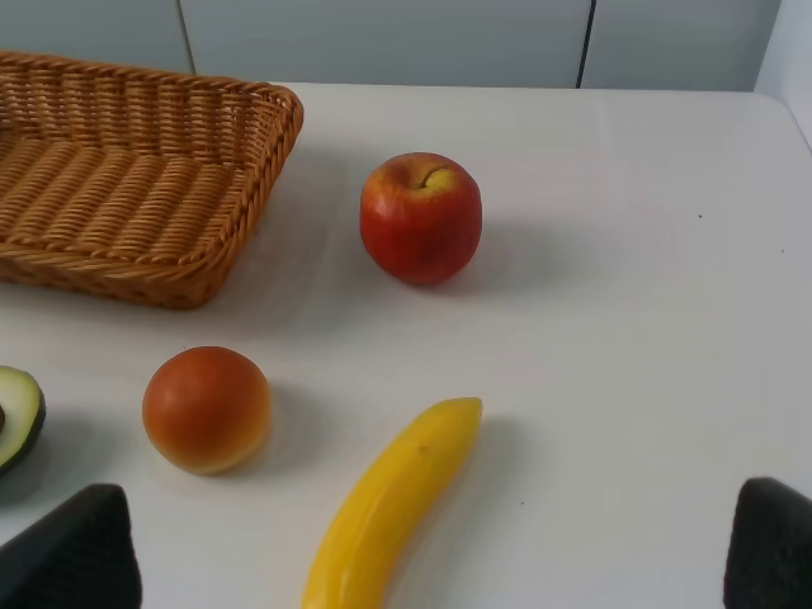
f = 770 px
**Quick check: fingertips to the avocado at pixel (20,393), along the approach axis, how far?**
27.0cm

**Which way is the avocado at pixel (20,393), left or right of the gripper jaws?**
left

